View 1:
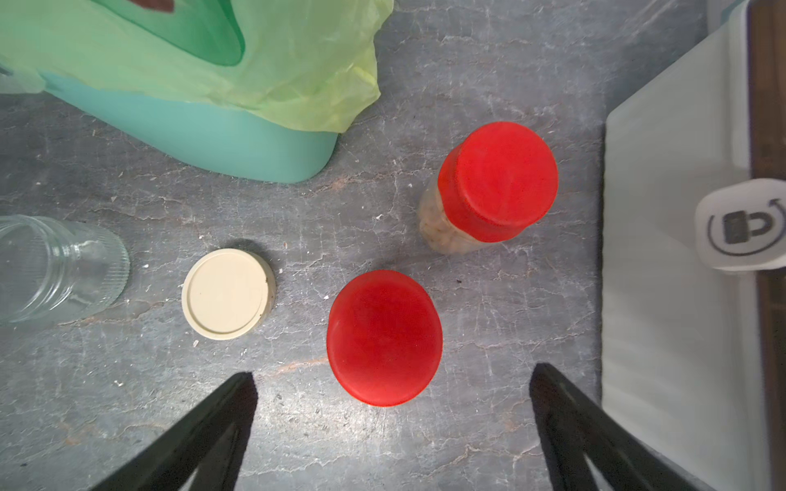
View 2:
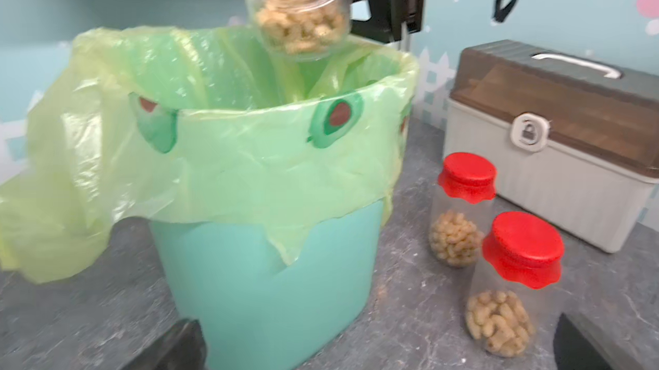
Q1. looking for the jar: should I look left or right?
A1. Right.

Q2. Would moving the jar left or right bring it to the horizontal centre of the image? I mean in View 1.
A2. Right.

